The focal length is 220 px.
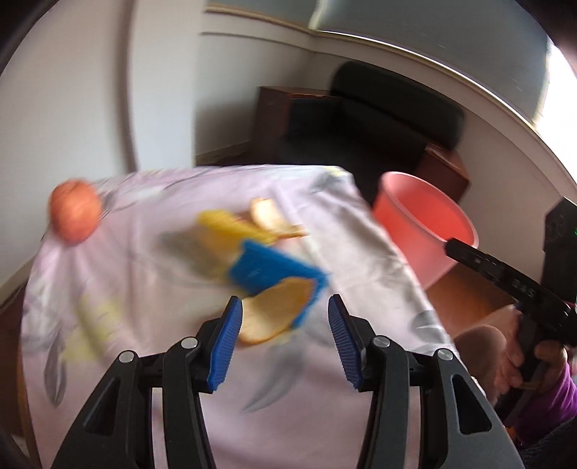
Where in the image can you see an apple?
[74,213]

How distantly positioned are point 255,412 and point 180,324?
100 mm

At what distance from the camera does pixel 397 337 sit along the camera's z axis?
199mm

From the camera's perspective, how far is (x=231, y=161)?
130.6 cm

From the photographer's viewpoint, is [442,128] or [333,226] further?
[442,128]

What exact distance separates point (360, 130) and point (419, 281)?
0.952 metres

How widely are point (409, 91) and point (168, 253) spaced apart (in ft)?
4.292

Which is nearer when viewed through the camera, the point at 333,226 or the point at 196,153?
the point at 333,226

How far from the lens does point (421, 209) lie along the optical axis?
17.54 inches

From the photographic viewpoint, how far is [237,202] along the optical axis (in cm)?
29.8

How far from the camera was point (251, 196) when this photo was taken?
0.311 meters

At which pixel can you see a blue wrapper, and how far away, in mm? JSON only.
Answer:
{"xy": [274, 270], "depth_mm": 201}

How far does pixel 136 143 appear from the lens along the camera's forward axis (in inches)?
25.76

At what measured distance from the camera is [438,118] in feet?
2.651

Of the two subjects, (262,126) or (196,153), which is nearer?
(262,126)

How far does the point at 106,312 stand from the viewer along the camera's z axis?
0.504 ft

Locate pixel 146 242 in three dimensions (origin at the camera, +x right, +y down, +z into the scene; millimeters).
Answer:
(-163, -2, 222)

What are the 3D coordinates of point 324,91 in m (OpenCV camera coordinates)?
(0.224, -0.916, 1.081)

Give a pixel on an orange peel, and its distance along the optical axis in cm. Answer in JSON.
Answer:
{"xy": [274, 314], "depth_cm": 19.0}

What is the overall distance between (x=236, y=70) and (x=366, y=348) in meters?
1.392
